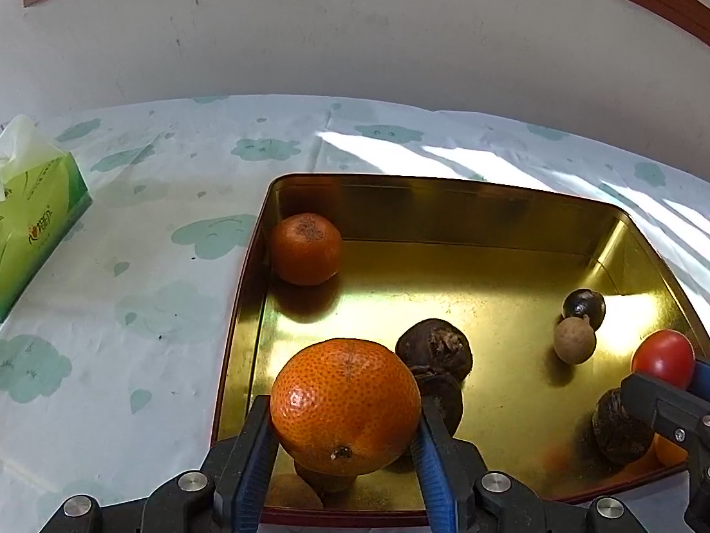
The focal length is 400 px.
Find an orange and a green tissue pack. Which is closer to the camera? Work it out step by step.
Orange: at (345, 397), depth ≈ 9.6 cm
Green tissue pack: at (24, 199), depth ≈ 20.8 cm
Comparison: 9.6 < 20.8
Closer to the camera: orange
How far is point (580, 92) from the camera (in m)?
0.467
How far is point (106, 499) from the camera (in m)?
0.136
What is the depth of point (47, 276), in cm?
22.2
